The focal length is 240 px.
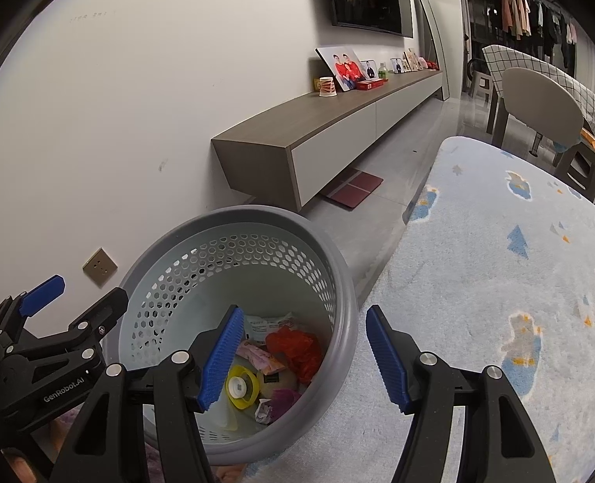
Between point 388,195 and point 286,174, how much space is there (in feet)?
1.803

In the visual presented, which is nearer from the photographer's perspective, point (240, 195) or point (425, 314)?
point (425, 314)

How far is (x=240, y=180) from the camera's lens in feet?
2.460

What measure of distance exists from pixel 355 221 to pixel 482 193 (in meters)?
0.620

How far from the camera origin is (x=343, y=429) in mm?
123

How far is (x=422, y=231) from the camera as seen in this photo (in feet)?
0.758

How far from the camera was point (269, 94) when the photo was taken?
30.83 inches

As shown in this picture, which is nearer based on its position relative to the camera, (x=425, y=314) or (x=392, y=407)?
(x=392, y=407)

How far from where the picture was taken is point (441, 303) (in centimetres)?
17.4

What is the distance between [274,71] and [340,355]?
952mm

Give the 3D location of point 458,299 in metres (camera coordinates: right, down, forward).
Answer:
(0.142, 0.049, 0.172)

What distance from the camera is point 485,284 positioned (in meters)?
0.174

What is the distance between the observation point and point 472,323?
0.506ft

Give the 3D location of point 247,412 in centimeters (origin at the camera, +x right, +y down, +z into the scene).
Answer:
(-8.5, 28.0, 31.6)

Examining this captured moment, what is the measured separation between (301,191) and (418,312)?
1.708 feet

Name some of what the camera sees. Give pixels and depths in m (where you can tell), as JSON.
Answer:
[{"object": "light blue patterned carpet", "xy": [498, 282], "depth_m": 0.172}, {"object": "chair", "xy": [537, 103]}]

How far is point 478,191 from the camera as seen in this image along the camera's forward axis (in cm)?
26.3

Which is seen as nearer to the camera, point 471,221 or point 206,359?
point 206,359
